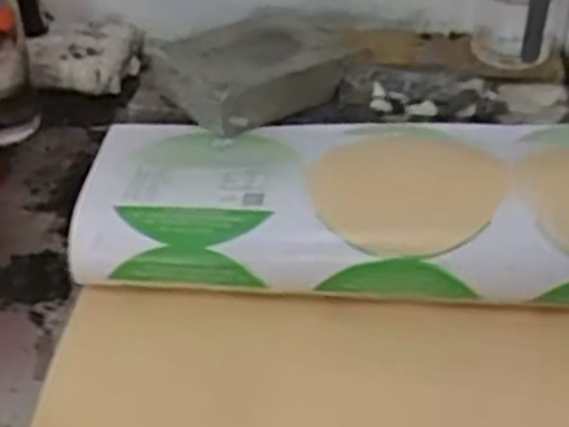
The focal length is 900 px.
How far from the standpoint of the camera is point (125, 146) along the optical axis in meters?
0.784

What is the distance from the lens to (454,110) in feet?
2.732

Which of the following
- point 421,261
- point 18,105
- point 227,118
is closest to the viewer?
point 421,261

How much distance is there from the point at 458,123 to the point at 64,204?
1.204 ft

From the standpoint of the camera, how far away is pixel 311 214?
69.5 centimetres

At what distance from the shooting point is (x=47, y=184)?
849mm

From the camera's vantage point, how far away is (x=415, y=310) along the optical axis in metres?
0.688

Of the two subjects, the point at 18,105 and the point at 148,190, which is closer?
the point at 148,190

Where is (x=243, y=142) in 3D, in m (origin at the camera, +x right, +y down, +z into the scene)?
(-0.036, -0.060, 0.771)

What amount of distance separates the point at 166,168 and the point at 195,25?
0.512 m

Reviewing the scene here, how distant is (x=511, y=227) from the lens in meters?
0.656

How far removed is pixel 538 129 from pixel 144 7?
0.589m

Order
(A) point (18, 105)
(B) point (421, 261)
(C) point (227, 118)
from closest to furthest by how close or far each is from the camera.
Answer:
(B) point (421, 261)
(C) point (227, 118)
(A) point (18, 105)

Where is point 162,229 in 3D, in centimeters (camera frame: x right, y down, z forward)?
(-9.4, 1.2, 69.5)

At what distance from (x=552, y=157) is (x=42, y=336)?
1.458 feet

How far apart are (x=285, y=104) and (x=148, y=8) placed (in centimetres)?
43.9

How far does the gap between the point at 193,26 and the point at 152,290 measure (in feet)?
1.996

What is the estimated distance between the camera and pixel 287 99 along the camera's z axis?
0.817m

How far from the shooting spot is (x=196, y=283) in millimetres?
694

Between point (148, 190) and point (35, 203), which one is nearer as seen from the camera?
point (148, 190)

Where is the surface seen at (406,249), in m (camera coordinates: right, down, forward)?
(0.093, 0.028, 0.695)

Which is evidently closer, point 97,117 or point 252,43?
point 252,43

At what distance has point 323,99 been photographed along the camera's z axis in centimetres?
85.0
